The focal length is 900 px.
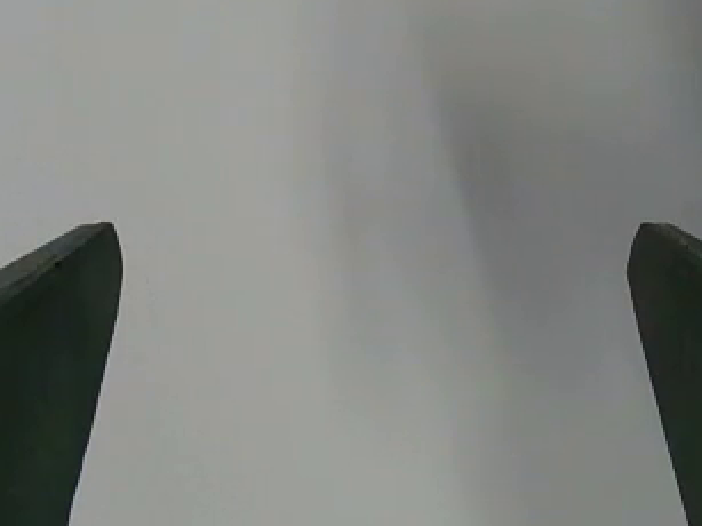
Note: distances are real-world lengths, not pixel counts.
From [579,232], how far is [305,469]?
0.351ft

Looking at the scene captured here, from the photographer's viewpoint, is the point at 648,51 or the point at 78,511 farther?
the point at 78,511

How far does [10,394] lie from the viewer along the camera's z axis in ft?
0.373

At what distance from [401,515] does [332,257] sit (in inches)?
2.82

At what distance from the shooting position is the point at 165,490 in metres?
0.306

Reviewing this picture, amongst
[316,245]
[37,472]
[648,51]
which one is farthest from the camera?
[316,245]

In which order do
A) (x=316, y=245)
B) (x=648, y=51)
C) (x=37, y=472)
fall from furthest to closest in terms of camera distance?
(x=316, y=245) → (x=648, y=51) → (x=37, y=472)

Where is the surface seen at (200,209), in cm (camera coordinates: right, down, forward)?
(-4.8, -1.6, 30.0)

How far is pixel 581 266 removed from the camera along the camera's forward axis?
220mm

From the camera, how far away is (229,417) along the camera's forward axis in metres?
0.290

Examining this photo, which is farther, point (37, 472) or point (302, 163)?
point (302, 163)

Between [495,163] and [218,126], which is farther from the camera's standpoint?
[218,126]

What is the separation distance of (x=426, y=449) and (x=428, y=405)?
11mm

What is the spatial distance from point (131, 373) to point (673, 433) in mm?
217

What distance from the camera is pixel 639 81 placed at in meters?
0.212

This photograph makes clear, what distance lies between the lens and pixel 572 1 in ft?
0.728

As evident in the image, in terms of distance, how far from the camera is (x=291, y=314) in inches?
10.84

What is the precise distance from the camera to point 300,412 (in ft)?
0.896

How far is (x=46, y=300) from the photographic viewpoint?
0.407 ft

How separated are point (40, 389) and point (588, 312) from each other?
0.135 metres

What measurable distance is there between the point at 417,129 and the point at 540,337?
6.4 cm

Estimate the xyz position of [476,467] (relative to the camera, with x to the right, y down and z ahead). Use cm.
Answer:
(3.1, 5.1, 23.8)

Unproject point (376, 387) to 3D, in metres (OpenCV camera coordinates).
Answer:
(0.007, 0.034, 0.256)
